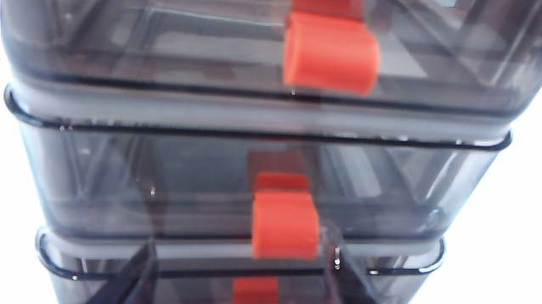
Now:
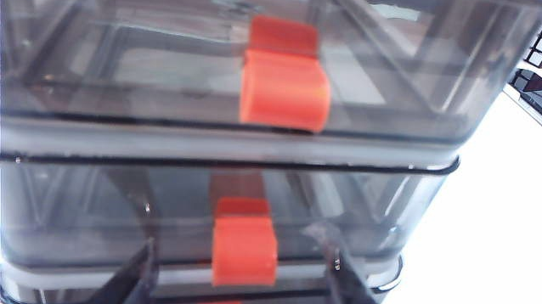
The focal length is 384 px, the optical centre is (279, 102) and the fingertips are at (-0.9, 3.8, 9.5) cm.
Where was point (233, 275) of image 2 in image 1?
[274, 249]
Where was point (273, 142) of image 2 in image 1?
[315, 112]
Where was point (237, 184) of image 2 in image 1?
[276, 160]
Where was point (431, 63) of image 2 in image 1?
[477, 38]
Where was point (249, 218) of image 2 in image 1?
[290, 193]
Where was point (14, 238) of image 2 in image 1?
[58, 209]
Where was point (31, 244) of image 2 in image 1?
[74, 215]
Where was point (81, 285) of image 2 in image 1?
[121, 256]
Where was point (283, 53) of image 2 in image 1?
[328, 15]
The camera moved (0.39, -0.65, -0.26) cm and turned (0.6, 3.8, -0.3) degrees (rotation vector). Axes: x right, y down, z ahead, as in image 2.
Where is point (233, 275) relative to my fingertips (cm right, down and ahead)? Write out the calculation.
Same point in image 1: (274, 249)
Lens distortion: small
Without the rotation = (274, 249) rotated by (-0.6, -3.8, 0.3) degrees = (248, 254)
Disparity in y = 254 - 275 = -21 px
Pixels from centre = 254 - 102 = 152 px
Depth = (focal length · move down - pixels from centre · move ahead) / disparity = (384 · (-0.65) - 152 · (-0.26)) / (-21) = (-249.6 - (-39.52)) / (-21) = -210.08 / (-21) = 10.0 cm
Right of the camera = (x - centre x) · depth / focal length = (233 - 279) · 10.0 / 384 = -1.2 cm
Down from the camera = (y - centre y) · depth / focal length = (275 - 102) · 10.0 / 384 = 4.5 cm
From the fingertips = (right, down, depth) - fingertips = (-1.2, 4.5, 10.0) - (-0.9, 3.8, 9.5) = (-0.3, 0.7, 0.5) cm
Would closing now pinch that exact spot? yes
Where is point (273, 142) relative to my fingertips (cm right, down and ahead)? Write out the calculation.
Same point in image 1: (315, 112)
Lens distortion: small
Without the rotation = (315, 112) rotated by (-0.6, -3.8, 0.3) degrees = (289, 116)
Disparity in y = 116 - 142 = -26 px
Pixels from centre = 116 - 102 = 14 px
Depth = (focal length · move down - pixels from centre · move ahead) / disparity = (384 · (-0.65) - 14 · (-0.26)) / (-26) = (-249.6 - (-3.64)) / (-26) = -245.96 / (-26) = 9.5 cm
Right of the camera = (x - centre x) · depth / focal length = (273 - 279) · 9.5 / 384 = -0.1 cm
Down from the camera = (y - centre y) · depth / focal length = (142 - 102) · 9.5 / 384 = 1.0 cm
From the fingertips = (right, down, depth) - fingertips = (-0.1, 1.0, 9.5) - (-0.9, 3.8, 9.5) = (0.8, -2.8, 0.0) cm
Would closing now pinch that exact spot? no
